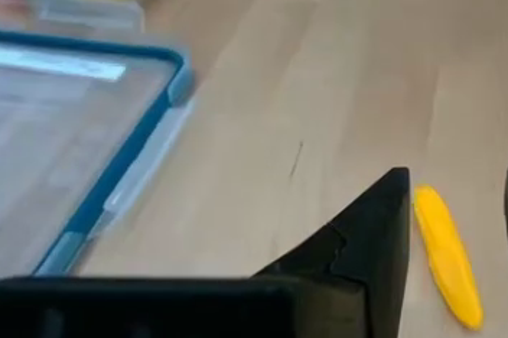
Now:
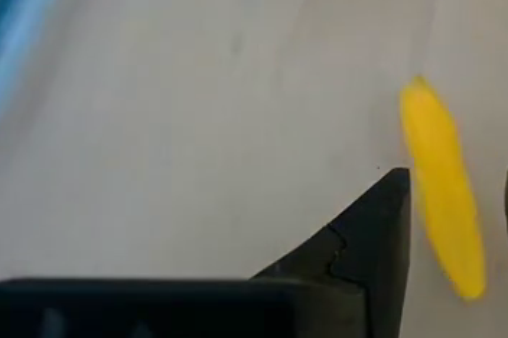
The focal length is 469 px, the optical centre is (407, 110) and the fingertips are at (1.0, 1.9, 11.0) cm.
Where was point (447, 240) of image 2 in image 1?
[449, 286]
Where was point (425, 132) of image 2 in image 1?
[429, 213]
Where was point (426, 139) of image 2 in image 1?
[430, 218]
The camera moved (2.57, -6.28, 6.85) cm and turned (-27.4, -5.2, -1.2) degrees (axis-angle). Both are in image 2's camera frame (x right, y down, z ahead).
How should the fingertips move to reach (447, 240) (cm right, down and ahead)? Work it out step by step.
Match in image 1: (449, 286)
Lens distortion: small
Corrected for the turn = (449, 286) rotated by (27.4, 5.2, 1.2) degrees = (488, 56)
Shift in y = 56 - 240 = -184 px
Pixels from centre = 56 - 110 = -54 px
Depth = (focal length * move down - pixels from centre * move ahead) / shift = (469 * (-6.28) - (-54) * 6.85) / (-184) = (-2945.32 - (-369.9)) / (-184) = -2575.42 / (-184) = 14.0 cm
Right of the camera = (x - centre x) * depth / focal length = (447 - 407) * 14.0 / 469 = 1.2 cm
Down from the camera = (y - centre y) * depth / focal length = (240 - 110) * 14.0 / 469 = 3.9 cm
Offset = (right, down, depth) - fingertips = (1.2, 3.9, 14.0) - (1.0, 1.9, 11.0) = (0.2, 2.0, 3.0) cm
Is that point where the fingertips would close? no
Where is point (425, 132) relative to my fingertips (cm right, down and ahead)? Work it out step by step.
Match in image 1: (429, 213)
Lens distortion: small
Corrected for the turn = (429, 213) rotated by (27.4, 5.2, 1.2) degrees = (473, -15)
Shift in y = -15 - 132 = -147 px
Pixels from centre = -15 - 110 = -125 px
Depth = (focal length * move down - pixels from centre * move ahead) / shift = (469 * (-6.28) - (-125) * 6.85) / (-147) = (-2945.32 - (-856.25)) / (-147) = -2089.07 / (-147) = 14.2 cm
Right of the camera = (x - centre x) * depth / focal length = (425 - 407) * 14.2 / 469 = 0.5 cm
Down from the camera = (y - centre y) * depth / focal length = (132 - 110) * 14.2 / 469 = 0.7 cm
Offset = (right, down, depth) - fingertips = (0.5, 0.7, 14.2) - (1.0, 1.9, 11.0) = (-0.5, -1.2, 3.2) cm
Is that point where the fingertips would close? no
